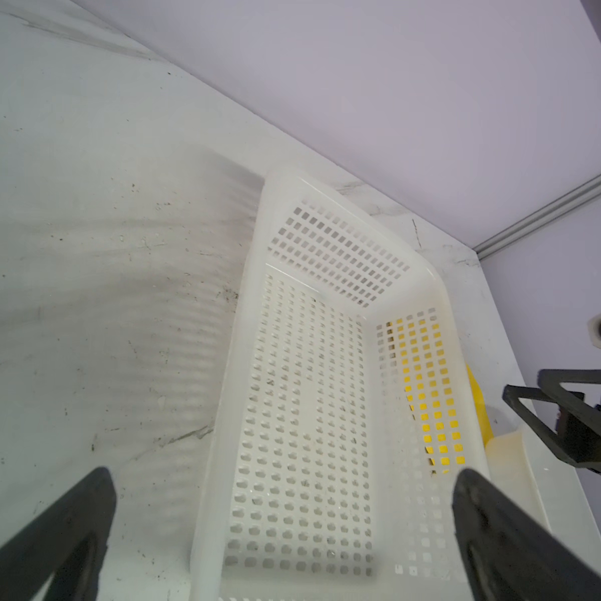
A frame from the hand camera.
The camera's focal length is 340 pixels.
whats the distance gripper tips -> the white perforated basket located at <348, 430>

About 298 mm straight-line.

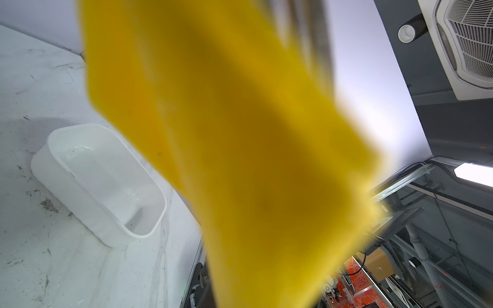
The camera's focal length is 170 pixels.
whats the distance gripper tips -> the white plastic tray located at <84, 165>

About 446 mm straight-line.

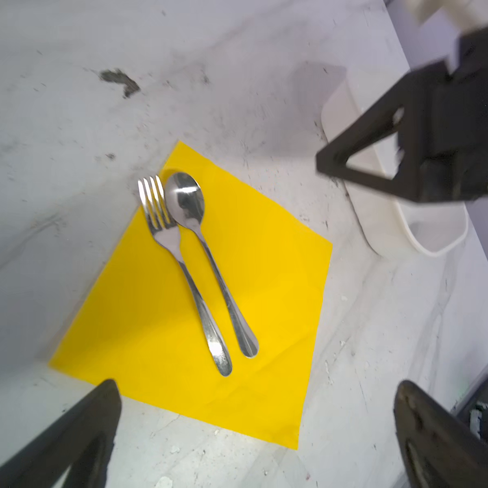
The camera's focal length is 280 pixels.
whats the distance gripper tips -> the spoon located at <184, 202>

About 181 mm straight-line.

